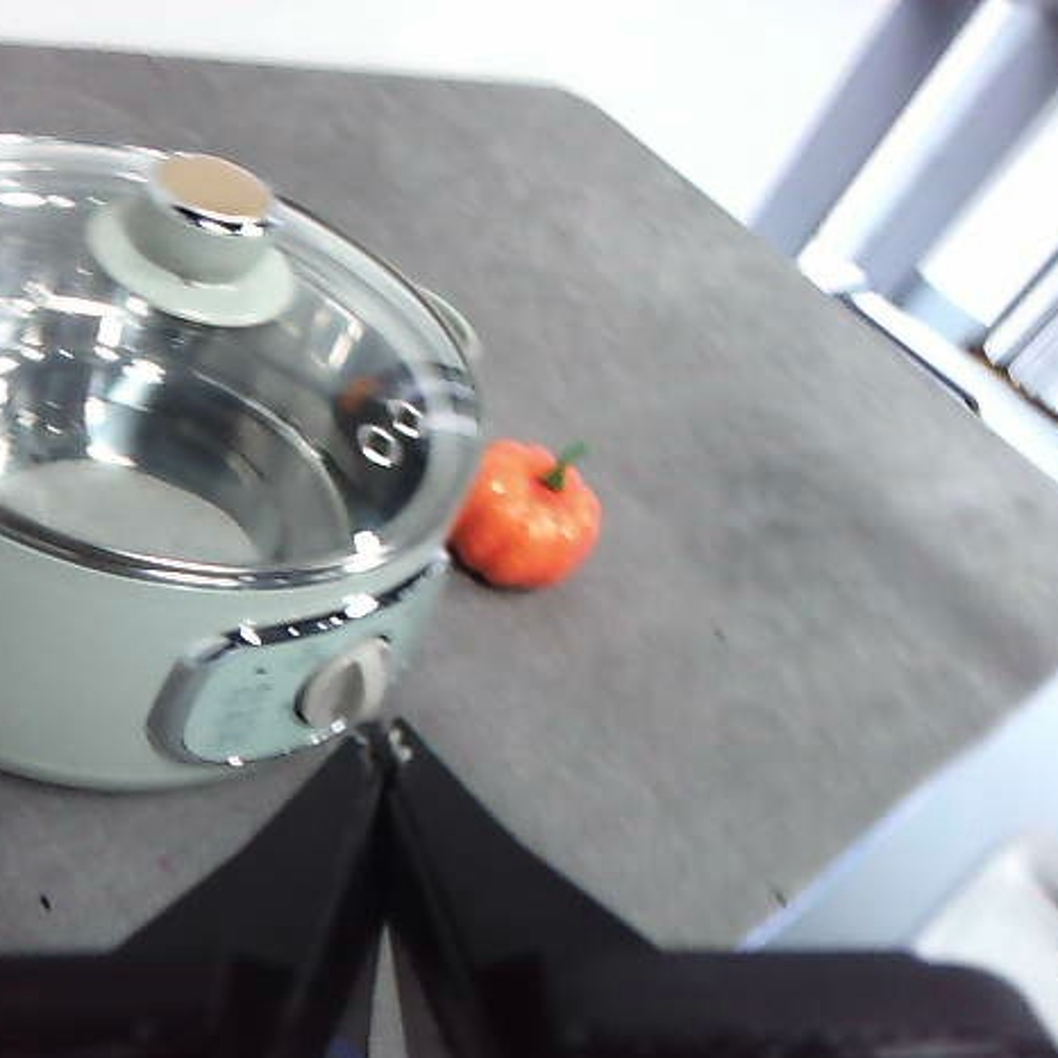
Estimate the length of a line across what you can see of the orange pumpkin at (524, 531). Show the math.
True span ~ 7.8 cm
Opposite edges: (521, 587), (531, 445)
Span in pixels = sqrt((531 - 521)**2 + (587 - 445)**2) = 142 px
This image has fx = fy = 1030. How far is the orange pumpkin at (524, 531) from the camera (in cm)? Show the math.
Depth = focal length * true span / span in pixels = 1030 * 7.8 / 142 = 56.6 cm
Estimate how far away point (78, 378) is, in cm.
46.2
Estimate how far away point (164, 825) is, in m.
0.392
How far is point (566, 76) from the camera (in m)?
1.171
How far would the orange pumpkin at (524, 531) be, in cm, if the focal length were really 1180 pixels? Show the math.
Depth = focal length * true span / span in pixels = 1180 * 7.8 / 142 = 64.8 cm
